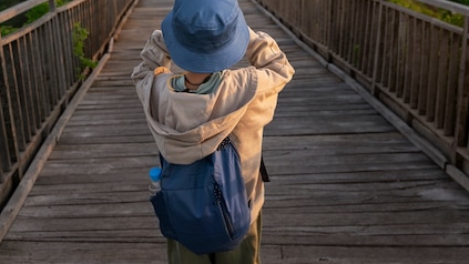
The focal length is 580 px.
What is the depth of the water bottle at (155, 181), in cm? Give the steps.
Opposite edges: (155, 166), (154, 193)
True span ≈ 9.5 cm
Span in the image = sqrt((155 - 154)^2 + (193 - 166)^2) = 27 px
Depth = focal length * true span / span in the image = 580 * 9.5 / 27 = 204.1 cm
